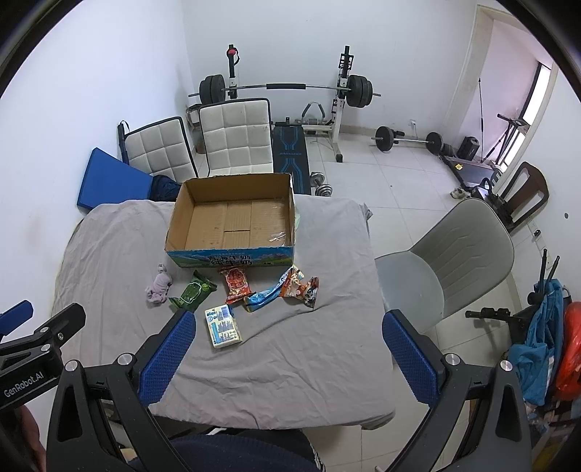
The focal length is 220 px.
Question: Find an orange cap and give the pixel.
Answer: orange cap not visible

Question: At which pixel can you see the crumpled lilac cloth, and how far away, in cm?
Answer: (159, 287), 52.8 cm

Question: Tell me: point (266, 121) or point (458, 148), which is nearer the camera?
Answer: point (266, 121)

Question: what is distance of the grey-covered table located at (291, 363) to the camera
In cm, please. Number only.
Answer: 47.1

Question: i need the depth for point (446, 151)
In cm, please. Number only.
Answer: 215.0

